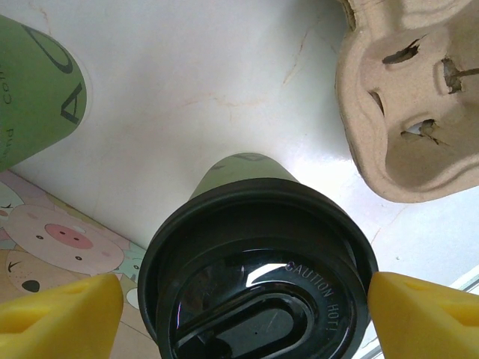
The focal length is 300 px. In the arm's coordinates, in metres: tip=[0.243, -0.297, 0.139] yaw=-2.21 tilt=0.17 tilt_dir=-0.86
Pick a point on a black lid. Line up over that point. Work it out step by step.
Black lid: at (258, 269)
Where the gripper would land: (244, 288)
Offset right in the picture ≈ 0.004 m
Offset up in the picture ≈ 0.008 m
Picture right, in the arm's axes = (cos(yaw), sin(yaw)) = (cos(-2.21), sin(-2.21)) = (-0.597, -0.803)
Picture up, in the arm's axes = (-sin(yaw), cos(yaw)) = (0.803, -0.597)
Move = offset right × picture right + offset up × picture up = 0.004 × (-0.597, -0.803) + 0.008 × (0.803, -0.597) = (0.004, -0.008) m
New position = tip + move = (0.243, -0.297) + (0.004, -0.008) = (0.247, -0.305) m
Length of the move = √(0.004² + (-0.008)²) = 0.009 m
Already lined up (within 0.02 m)? 0.009 < 0.02, so yes
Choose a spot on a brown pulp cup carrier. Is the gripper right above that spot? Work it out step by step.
Brown pulp cup carrier: at (408, 74)
Where the gripper would land: (244, 288)
Offset right in the picture ≈ 0.104 m
Offset up in the picture ≈ 0.068 m
Picture right, in the arm's axes = (cos(yaw), sin(yaw)) = (cos(-2.21), sin(-2.21)) = (-0.597, -0.803)
Picture up, in the arm's axes = (-sin(yaw), cos(yaw)) = (0.803, -0.597)
Move = offset right × picture right + offset up × picture up = 0.104 × (-0.597, -0.803) + 0.068 × (0.803, -0.597) = (-0.007, -0.124) m
New position = tip + move = (0.243, -0.297) + (-0.007, -0.124) = (0.236, -0.421) m
Length of the move = √((-0.007)² + (-0.124)²) = 0.124 m
Lined up (within 0.02 m)? 0.124 ≥ 0.02, so no
